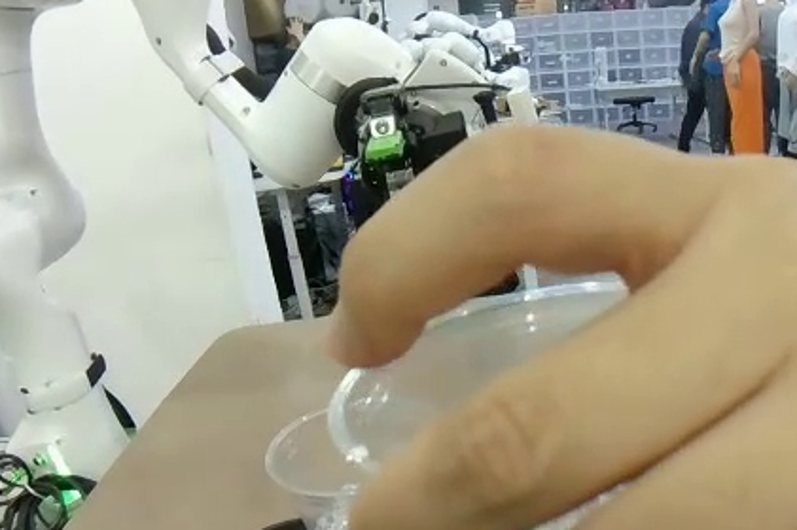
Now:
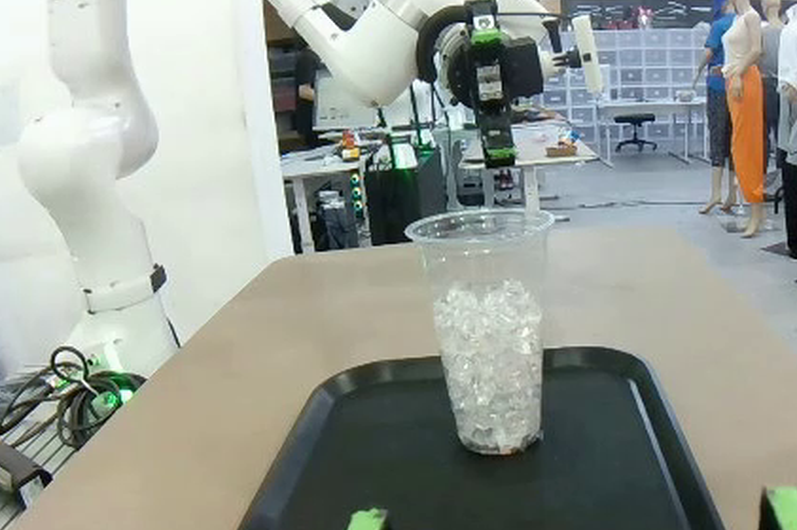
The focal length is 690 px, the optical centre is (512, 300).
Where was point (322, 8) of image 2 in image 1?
[234, 76]
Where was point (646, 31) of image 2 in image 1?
[643, 10]
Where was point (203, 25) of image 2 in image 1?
hidden
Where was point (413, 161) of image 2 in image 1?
hidden
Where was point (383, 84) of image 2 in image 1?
[299, 165]
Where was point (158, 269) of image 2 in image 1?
[95, 360]
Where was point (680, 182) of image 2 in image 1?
hidden
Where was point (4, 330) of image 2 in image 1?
out of view
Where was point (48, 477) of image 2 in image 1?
out of view
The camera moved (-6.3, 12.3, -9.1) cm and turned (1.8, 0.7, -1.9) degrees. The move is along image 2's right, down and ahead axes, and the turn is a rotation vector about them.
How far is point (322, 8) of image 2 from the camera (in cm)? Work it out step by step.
Match in image 1: (234, 76)
Lens distortion: too large to triangulate
Estimated depth ≈ 70.9 cm
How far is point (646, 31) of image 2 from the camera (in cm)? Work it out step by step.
Match in image 1: (643, 10)
Lens distortion: too large to triangulate
Estimated depth ≈ 538.9 cm
